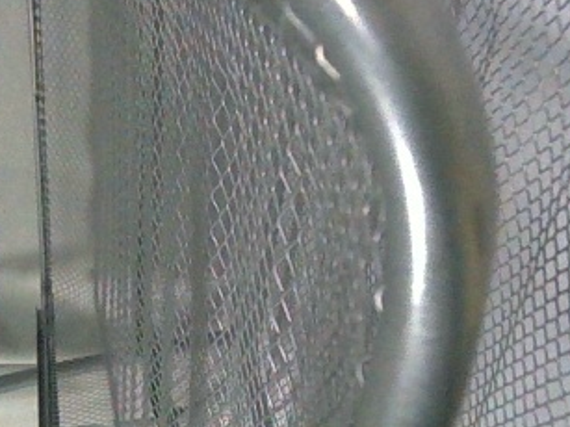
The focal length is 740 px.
At what distance from the camera does the point at x=427, y=45 appear, in centimeters? Round it. Spell it out. nine centimetres
Could you work out the distance between the point at x=440, y=45 and the point at x=362, y=38, in centimeters? Round it. Spell it out. one centimetre
Is the separation between the point at x=457, y=353 and the camera under 3 centimetres? no
